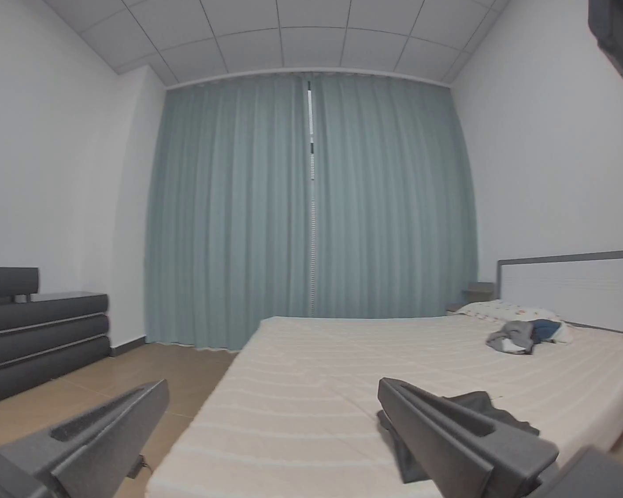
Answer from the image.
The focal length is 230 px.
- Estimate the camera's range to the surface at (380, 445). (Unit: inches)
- I'd say 12.9 inches.
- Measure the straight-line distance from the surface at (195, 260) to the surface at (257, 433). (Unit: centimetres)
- Roughly 186.0 centimetres.
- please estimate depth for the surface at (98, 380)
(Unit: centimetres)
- Its depth is about 92.2 centimetres.
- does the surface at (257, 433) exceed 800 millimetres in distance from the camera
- no
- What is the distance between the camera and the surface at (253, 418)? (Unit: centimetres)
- Its depth is about 39.4 centimetres.
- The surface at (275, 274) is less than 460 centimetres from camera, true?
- yes
